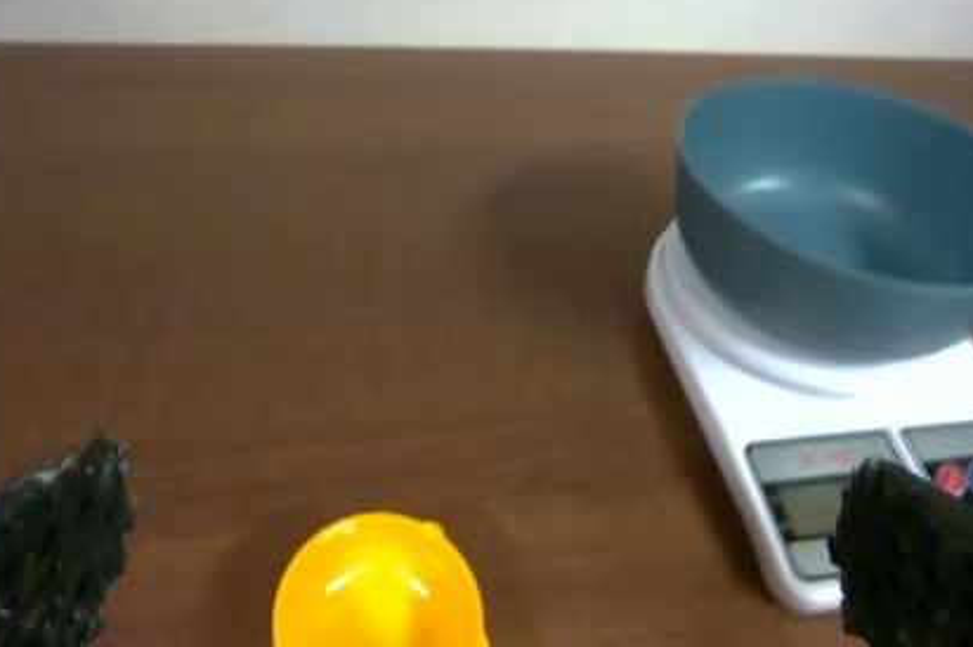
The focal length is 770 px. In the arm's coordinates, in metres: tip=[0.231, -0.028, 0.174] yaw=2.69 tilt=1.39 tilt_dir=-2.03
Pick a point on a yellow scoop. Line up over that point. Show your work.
Yellow scoop: at (379, 589)
Spot straight below the gripper: below the picture
Gap right in the picture ~ -0.025 m
Gap up in the picture ~ 0.074 m
Picture right, in the arm's axes = (cos(yaw), sin(yaw)) = (cos(2.69), sin(2.69)) = (-0.900, 0.436)
Picture up, in the arm's axes = (-sin(yaw), cos(yaw)) = (-0.436, -0.900)
Move = gap right * picture right + gap up * picture up = -0.025 * (-0.900, 0.436) + 0.074 * (-0.436, -0.900) = (-0.010, -0.077) m
New position = tip + move = (0.231, -0.028) + (-0.010, -0.077) = (0.221, -0.105) m
Distance to move = sqrt((-0.010)**2 + (-0.077)**2) = 0.078 m
Lined up to begin with (within 0.02 m)? 0.078 >= 0.02, so no
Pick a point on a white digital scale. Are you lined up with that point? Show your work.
White digital scale: at (804, 414)
Spot straight below the gripper: below the picture
Gap right in the picture ~ 0.146 m
Gap up in the picture ~ 0.160 m
Picture right, in the arm's axes = (cos(yaw), sin(yaw)) = (cos(2.69), sin(2.69)) = (-0.900, 0.436)
Picture up, in the arm's axes = (-sin(yaw), cos(yaw)) = (-0.436, -0.900)
Move = gap right * picture right + gap up * picture up = 0.146 * (-0.900, 0.436) + 0.160 * (-0.436, -0.900) = (-0.201, -0.080) m
New position = tip + move = (0.231, -0.028) + (-0.201, -0.080) = (0.030, -0.108) m
Distance to move = sqrt((-0.201)**2 + (-0.080)**2) = 0.216 m
Lined up (within 0.02 m)? 0.216 >= 0.02, so no
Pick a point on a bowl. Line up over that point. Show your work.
Bowl: at (877, 230)
Spot straight below the gripper: below the picture
Gap right in the picture ~ 0.215 m
Gap up in the picture ~ 0.271 m
Picture right, in the arm's axes = (cos(yaw), sin(yaw)) = (cos(2.69), sin(2.69)) = (-0.900, 0.436)
Picture up, in the arm's axes = (-sin(yaw), cos(yaw)) = (-0.436, -0.900)
Move = gap right * picture right + gap up * picture up = 0.215 * (-0.900, 0.436) + 0.271 * (-0.436, -0.900) = (-0.312, -0.150) m
New position = tip + move = (0.231, -0.028) + (-0.312, -0.150) = (-0.081, -0.178) m
Distance to move = sqrt((-0.312)**2 + (-0.150)**2) = 0.346 m
Lined up to begin with (within 0.02 m)? 0.346 >= 0.02, so no
